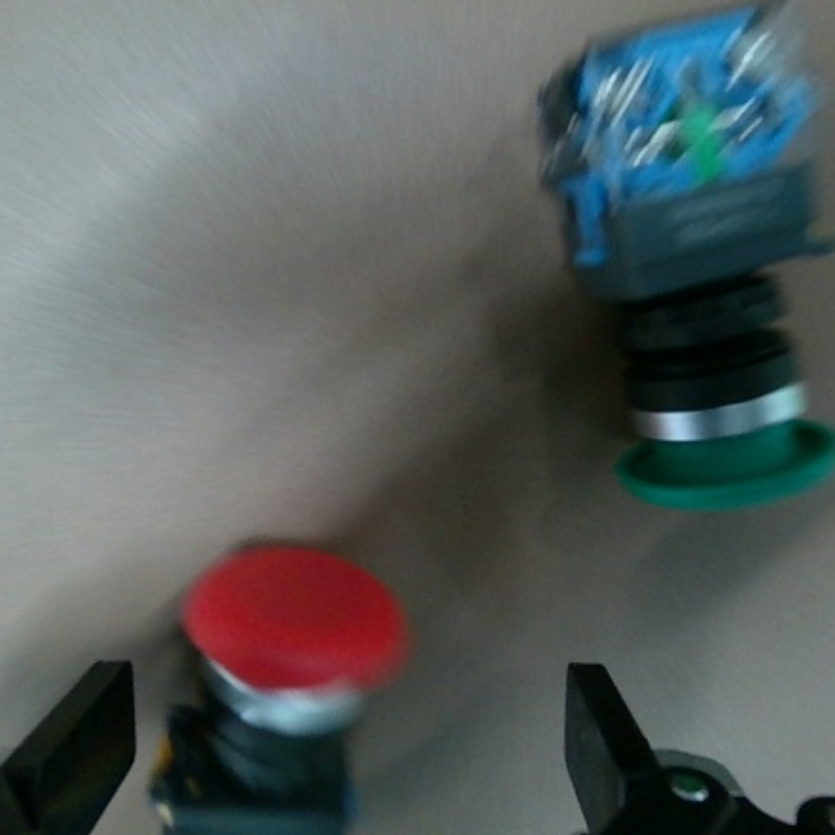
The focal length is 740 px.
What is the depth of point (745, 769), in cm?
17.4
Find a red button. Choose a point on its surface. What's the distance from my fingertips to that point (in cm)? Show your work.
Where the fingertips would meet: pixel (351, 679), depth ≈ 16.4 cm
Red button: pixel (288, 616), depth ≈ 13.5 cm
Ahead = object depth - fingertip depth = 13.5 - 16.4 = -2.9 cm
Right of the fingertips ≈ -1.0 cm
Down from the fingertips ≈ -2.3 cm
Distance = sqrt(ahead^2 + right^2 + down^2) = sqrt((-2.9)^2 + (-1.0)^2 + (-2.3)^2) = 3.8 cm
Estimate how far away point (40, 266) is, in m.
0.13
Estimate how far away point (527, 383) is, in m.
0.15
